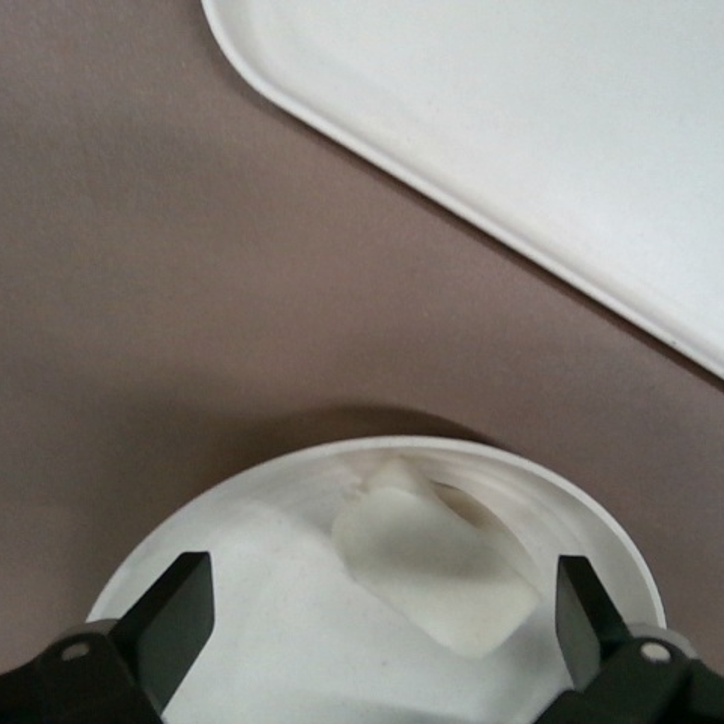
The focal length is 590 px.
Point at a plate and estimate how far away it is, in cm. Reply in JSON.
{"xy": [296, 664], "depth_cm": 20.4}
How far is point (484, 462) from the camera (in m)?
0.185
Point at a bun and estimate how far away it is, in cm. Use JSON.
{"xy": [432, 566], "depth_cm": 17.5}
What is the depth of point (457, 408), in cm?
19.4
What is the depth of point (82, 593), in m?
0.192
